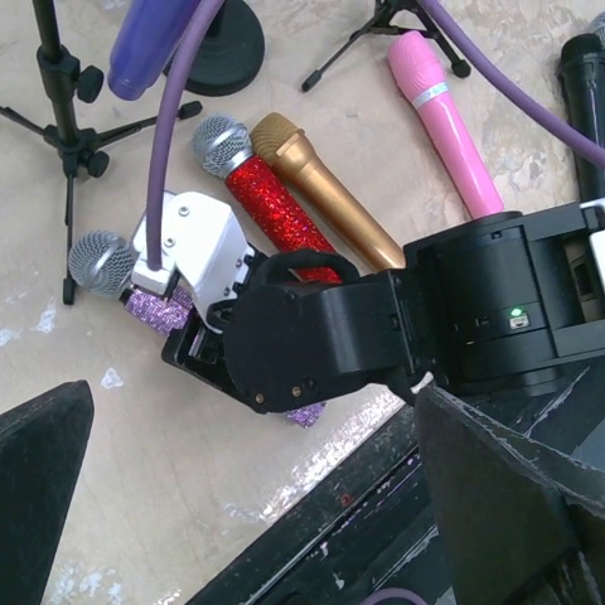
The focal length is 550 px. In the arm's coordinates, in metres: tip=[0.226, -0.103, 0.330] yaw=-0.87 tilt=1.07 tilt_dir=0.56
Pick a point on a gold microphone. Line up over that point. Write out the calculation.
Gold microphone: at (285, 150)
Where the gripper would land: (170, 414)
Gap right in the picture ≈ 0.085 m
Gap up in the picture ≈ 0.225 m
Picture right, in the arm's axes = (cos(yaw), sin(yaw)) = (cos(-0.87), sin(-0.87)) = (0.645, -0.764)
Picture up, in the arm's axes = (-sin(yaw), cos(yaw)) = (0.764, 0.645)
Move = gap right * picture right + gap up * picture up = 0.085 * (0.645, -0.764) + 0.225 * (0.764, 0.645) = (0.227, 0.080) m
Target = tip + move = (0.226, -0.103) + (0.227, 0.080) = (0.453, -0.023) m
Length of the move = sqrt(0.227^2 + 0.080^2) = 0.241 m
Lined up before the move (within 0.02 m)? 0.241 >= 0.02, so no
